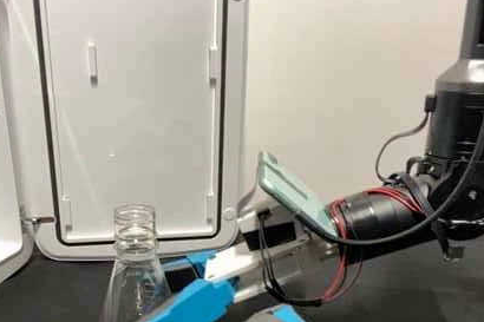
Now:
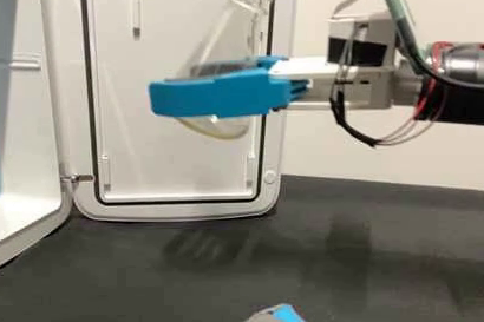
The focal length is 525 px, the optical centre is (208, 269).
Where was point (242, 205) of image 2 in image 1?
[204, 242]
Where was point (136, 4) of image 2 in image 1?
[92, 52]
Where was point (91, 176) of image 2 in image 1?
[52, 217]
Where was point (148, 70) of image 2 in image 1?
[105, 117]
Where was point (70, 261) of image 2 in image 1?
[30, 304]
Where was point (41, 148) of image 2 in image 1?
[1, 191]
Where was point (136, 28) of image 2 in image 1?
[93, 76]
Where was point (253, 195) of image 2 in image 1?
[214, 231]
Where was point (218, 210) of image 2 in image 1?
[180, 247]
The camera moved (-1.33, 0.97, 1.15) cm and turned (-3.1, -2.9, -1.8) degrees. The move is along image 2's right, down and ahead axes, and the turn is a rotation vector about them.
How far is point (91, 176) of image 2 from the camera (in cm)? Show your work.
In image 1: (52, 217)
Lens distortion: small
With the camera's turn undone = (52, 217) rotated by (3.1, 2.9, 1.8) degrees = (82, 185)
Shift in x = 82 - 91 = -9 px, too small to triangulate
Estimated depth: about 64.0 cm
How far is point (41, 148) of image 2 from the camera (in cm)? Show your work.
In image 1: (1, 191)
Lens distortion: small
With the camera's turn undone = (1, 191) rotated by (3.1, 2.9, 1.8) degrees = (32, 157)
Shift in x = 32 - 41 = -9 px, too small to triangulate
Estimated depth: about 62.0 cm
